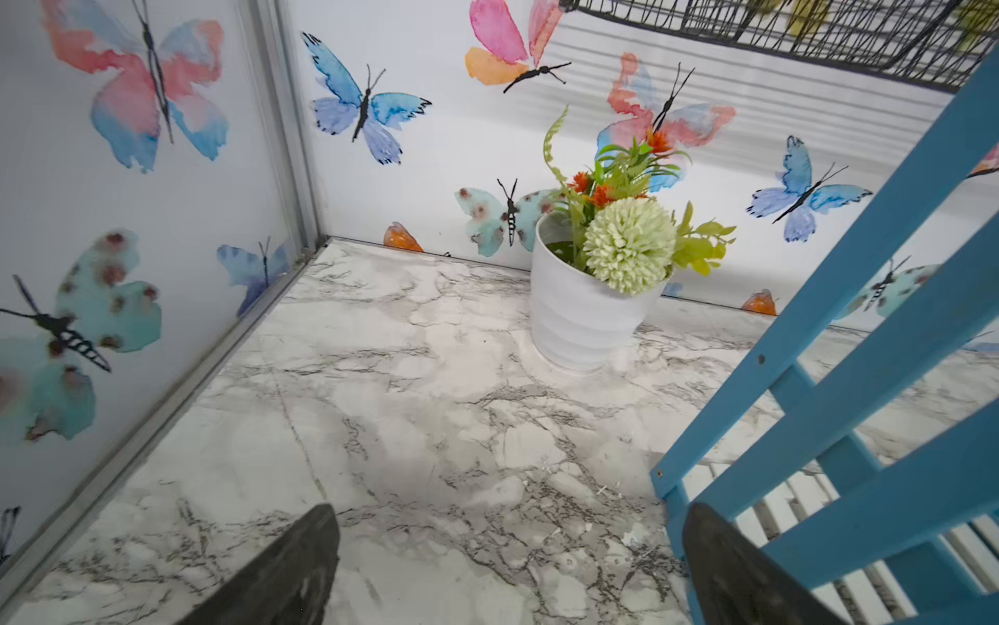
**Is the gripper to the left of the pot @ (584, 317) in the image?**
yes

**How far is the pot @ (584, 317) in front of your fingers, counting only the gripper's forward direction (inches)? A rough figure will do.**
8

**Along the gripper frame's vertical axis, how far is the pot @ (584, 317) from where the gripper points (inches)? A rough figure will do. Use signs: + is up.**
-2

